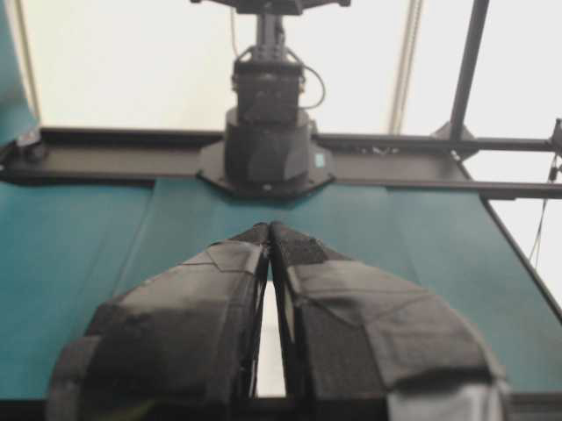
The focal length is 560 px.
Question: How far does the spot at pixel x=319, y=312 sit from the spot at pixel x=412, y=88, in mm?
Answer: 1371 millimeters

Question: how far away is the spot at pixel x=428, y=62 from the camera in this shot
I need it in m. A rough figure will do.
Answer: 1.36 meters

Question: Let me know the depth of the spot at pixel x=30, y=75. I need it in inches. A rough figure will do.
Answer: 54 inches

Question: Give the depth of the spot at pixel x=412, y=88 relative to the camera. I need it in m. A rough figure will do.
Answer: 1.38 meters

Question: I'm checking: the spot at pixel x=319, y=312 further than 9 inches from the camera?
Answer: no

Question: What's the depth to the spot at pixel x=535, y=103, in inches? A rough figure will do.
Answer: 52 inches

